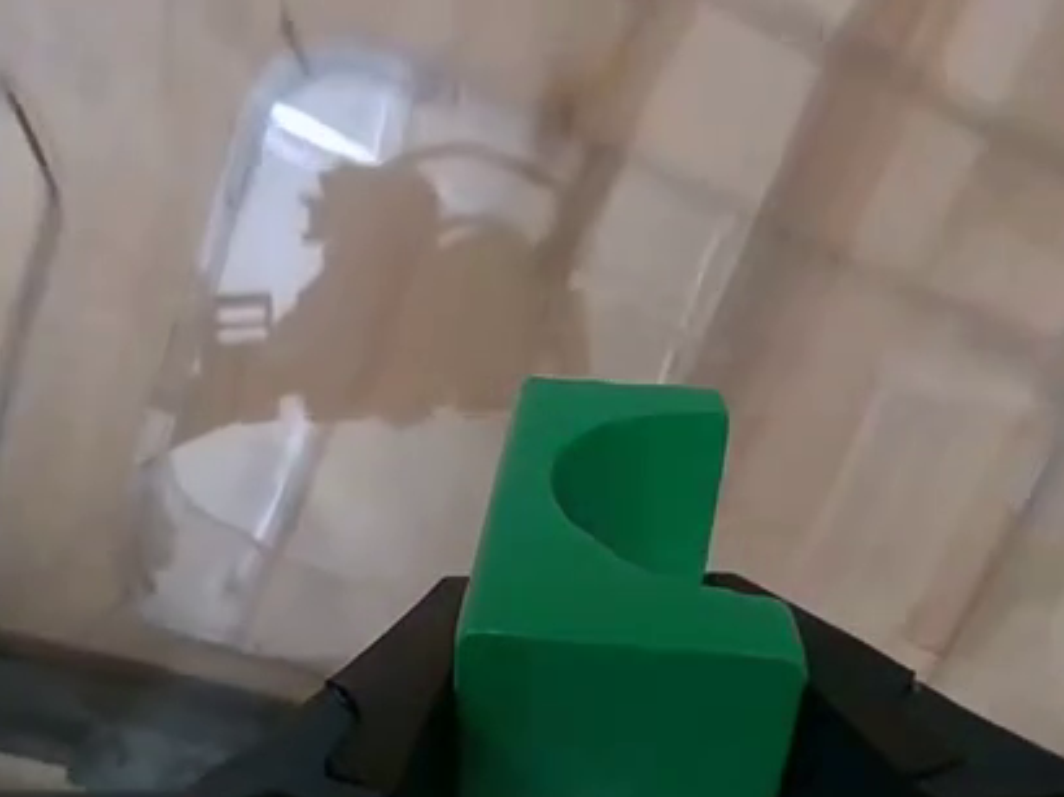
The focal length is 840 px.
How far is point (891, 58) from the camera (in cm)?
19.6
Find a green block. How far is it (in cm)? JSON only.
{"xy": [631, 671], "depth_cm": 7.2}
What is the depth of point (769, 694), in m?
0.074
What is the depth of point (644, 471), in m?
0.112
